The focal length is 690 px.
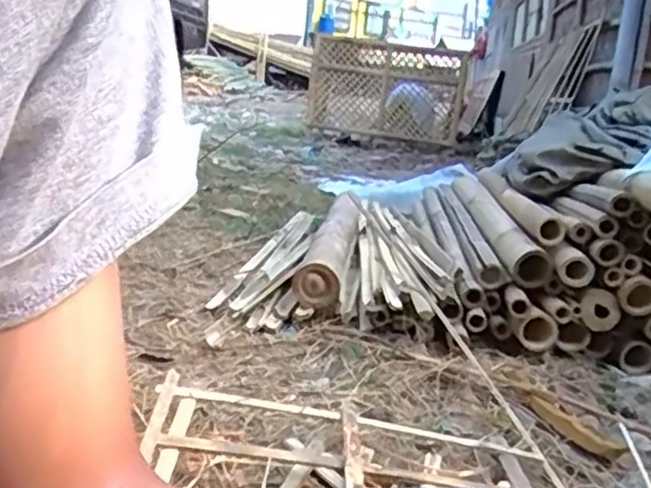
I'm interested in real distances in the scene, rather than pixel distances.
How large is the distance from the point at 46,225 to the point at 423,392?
96.2 cm

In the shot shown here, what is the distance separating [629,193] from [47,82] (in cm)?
123.9

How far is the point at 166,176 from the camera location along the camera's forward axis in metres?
0.247

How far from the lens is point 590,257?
4.105ft

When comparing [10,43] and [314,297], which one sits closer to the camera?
[10,43]

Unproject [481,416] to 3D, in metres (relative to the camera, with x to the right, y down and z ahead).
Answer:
(0.241, 0.267, 1.061)

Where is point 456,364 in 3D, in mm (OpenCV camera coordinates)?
(220, 202, 1146)

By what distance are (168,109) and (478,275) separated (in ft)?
3.655

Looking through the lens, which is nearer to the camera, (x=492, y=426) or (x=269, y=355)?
(x=492, y=426)

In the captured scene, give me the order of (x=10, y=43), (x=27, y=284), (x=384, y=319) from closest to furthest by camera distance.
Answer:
(x=10, y=43), (x=27, y=284), (x=384, y=319)

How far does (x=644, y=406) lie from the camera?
1.081 meters

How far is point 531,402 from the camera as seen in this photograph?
108.1 centimetres

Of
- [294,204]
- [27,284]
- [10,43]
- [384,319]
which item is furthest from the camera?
[294,204]

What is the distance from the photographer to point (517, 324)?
4.127 feet

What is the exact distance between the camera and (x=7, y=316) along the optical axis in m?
0.214

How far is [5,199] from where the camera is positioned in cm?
20.5

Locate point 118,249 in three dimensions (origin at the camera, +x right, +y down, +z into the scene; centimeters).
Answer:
(-7.0, 0.2, 23.1)

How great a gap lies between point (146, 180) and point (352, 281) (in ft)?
4.279

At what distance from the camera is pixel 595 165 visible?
148.1 cm

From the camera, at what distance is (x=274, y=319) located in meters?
1.257

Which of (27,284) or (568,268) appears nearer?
(27,284)

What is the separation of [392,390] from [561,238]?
456 mm

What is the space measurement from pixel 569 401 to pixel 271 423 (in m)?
0.486
